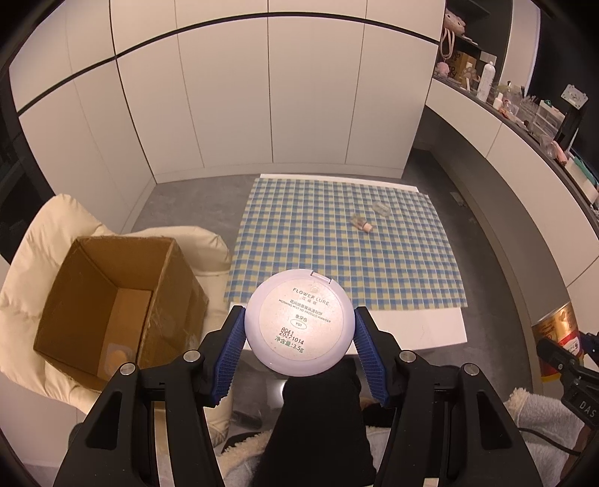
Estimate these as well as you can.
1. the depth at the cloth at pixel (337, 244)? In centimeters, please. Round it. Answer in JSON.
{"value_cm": 56}
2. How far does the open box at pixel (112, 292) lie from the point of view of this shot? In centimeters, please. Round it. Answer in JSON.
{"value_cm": 47}
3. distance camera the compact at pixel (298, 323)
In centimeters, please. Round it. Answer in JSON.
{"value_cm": 11}
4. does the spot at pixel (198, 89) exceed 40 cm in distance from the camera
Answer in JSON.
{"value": true}
